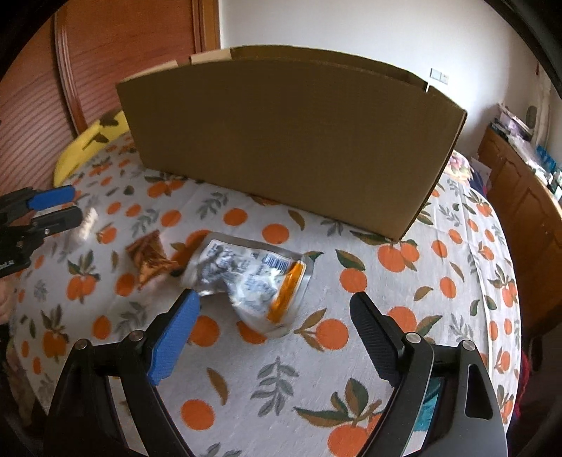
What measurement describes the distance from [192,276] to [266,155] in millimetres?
101

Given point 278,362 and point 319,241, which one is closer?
point 278,362

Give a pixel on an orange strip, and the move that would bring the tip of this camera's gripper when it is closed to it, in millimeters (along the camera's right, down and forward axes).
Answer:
(286, 292), offset (5, 1, 0)

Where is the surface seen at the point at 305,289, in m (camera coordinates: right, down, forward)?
(0.019, 0.037, 0.138)

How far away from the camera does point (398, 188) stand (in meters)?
0.129

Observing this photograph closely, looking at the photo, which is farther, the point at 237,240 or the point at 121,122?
the point at 121,122

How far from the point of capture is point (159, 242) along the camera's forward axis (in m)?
0.155

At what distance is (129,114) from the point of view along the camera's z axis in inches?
6.63

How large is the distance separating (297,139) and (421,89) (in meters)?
0.087

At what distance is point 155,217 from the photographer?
18.2 cm

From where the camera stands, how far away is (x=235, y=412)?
90mm

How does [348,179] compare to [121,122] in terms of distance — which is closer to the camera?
[348,179]

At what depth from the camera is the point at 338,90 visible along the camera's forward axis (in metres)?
0.098

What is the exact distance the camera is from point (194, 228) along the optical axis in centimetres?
17.5

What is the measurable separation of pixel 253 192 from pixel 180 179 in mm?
91

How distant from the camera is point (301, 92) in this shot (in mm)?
107

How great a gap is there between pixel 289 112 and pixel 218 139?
0.219 feet

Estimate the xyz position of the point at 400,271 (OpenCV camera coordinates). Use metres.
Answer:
(0.099, 0.031, 0.149)
